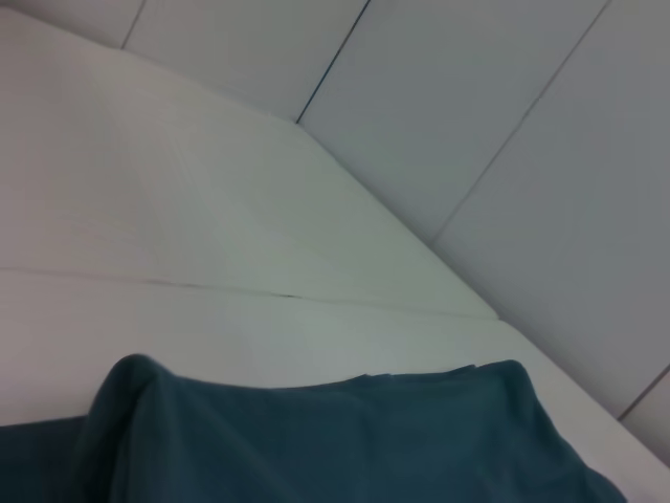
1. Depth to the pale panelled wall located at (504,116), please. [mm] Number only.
1028
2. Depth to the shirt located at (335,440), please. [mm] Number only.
438
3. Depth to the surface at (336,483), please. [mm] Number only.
401
